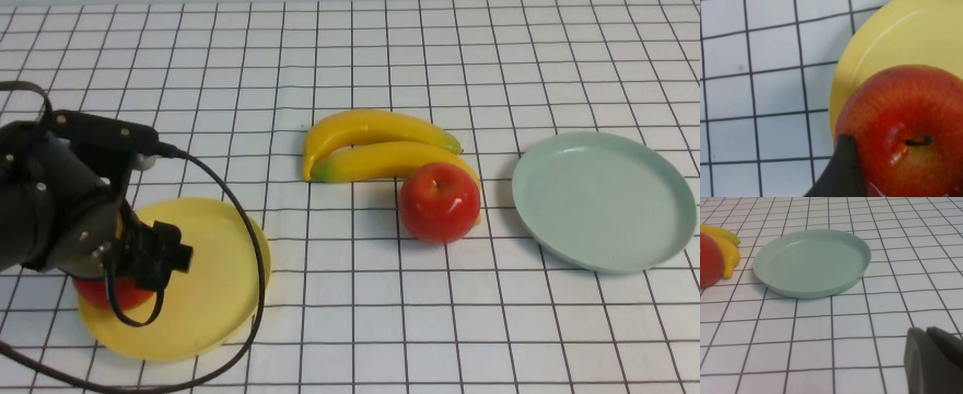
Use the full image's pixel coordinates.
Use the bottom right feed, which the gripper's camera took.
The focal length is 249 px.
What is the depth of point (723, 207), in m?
0.656
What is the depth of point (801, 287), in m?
0.364
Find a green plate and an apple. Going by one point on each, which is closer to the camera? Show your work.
Green plate: pixel (811, 263), depth ≈ 41.3 cm
Apple: pixel (709, 258), depth ≈ 35.0 cm
Comparison: 35.0 < 41.3
Answer: apple
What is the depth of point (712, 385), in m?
0.253
